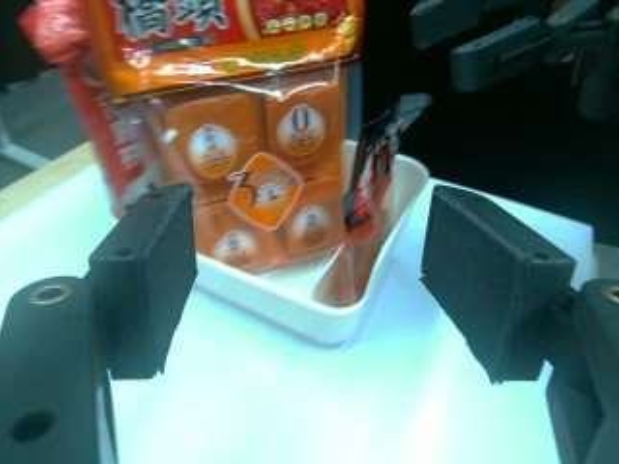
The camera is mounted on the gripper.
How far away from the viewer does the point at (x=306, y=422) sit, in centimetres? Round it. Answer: 27 centimetres.
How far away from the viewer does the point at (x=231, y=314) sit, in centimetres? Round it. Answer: 33 centimetres.
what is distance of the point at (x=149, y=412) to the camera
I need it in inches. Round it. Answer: 10 inches.
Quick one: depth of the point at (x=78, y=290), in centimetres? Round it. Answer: 7 centimetres.
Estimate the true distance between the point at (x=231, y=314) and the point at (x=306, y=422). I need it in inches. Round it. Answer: 4 inches.
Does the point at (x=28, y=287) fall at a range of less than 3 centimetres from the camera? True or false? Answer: False.
